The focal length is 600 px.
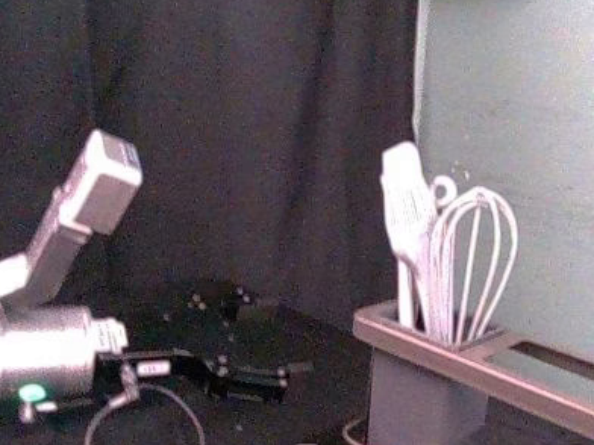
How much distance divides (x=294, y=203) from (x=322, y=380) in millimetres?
389

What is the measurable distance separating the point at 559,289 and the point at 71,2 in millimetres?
738

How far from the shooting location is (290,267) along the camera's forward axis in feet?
3.177

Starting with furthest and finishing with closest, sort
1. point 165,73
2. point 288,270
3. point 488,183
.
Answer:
point 288,270
point 488,183
point 165,73

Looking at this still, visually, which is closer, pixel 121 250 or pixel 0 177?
pixel 0 177

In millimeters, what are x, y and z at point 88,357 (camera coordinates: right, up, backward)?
(-132, -86, -381)

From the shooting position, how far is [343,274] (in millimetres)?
1002

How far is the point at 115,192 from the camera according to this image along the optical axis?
1.069 ft

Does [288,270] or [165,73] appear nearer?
[165,73]

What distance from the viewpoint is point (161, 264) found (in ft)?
2.884

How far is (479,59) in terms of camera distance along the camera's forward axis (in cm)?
88.1

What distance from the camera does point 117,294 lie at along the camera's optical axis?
2.760ft

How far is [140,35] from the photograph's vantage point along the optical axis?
794mm

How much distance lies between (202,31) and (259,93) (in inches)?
4.60

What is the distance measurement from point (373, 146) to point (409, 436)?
2.181 ft

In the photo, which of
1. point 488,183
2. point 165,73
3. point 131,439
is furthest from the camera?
point 488,183

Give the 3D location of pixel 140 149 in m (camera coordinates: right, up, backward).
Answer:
(-0.213, 0.099, -0.828)

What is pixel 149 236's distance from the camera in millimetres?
861

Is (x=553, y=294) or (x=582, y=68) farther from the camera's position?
(x=553, y=294)

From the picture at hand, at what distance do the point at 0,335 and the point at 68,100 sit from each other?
46.2 centimetres

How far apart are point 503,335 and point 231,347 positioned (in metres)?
0.192

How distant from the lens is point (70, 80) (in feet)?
2.452

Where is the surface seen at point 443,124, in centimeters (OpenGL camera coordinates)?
(23.2, 15.4, -94.1)
